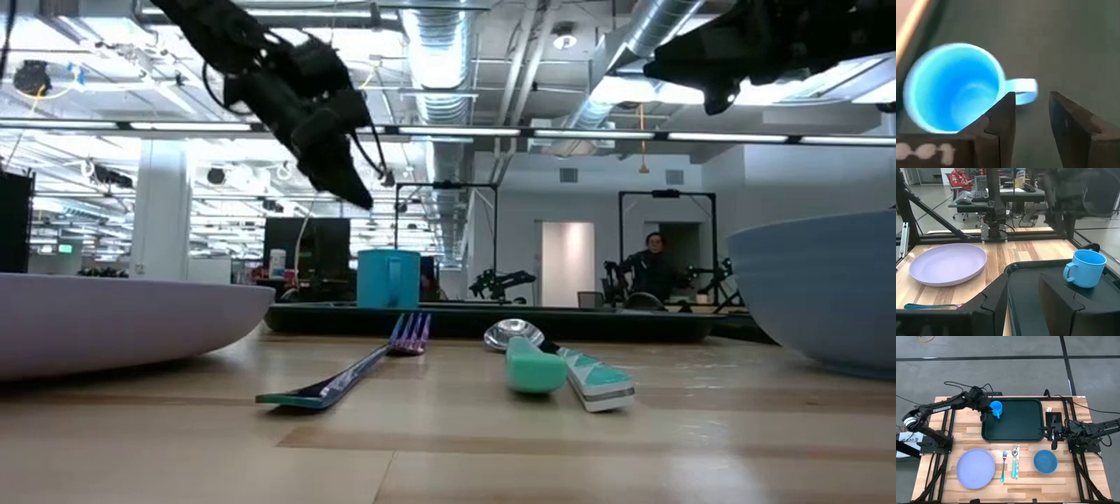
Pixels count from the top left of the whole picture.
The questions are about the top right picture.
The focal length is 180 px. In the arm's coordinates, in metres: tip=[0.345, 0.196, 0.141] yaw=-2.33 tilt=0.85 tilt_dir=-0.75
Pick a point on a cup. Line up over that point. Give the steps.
Cup: at (953, 91)
Where the gripper would land: (1026, 136)
Gap right in the image ≈ -0.094 m
Gap up in the image ≈ 0.051 m
Image right, in the arm's axes = (cos(yaw), sin(yaw)) = (cos(-2.33), sin(-2.33)) = (-0.688, -0.725)
Image up, in the arm's axes = (-sin(yaw), cos(yaw)) = (0.725, -0.688)
Move = gap right × image right + gap up × image up = -0.094 × (-0.688, -0.725) + 0.051 × (0.725, -0.688) = (0.102, 0.033) m
New position = tip + move = (0.345, 0.196) + (0.102, 0.033) = (0.447, 0.229) m
Length of the move = √(0.102² + 0.033²) = 0.107 m
Lined up before the move (within 0.02 m)? 0.107 ≥ 0.02, so no
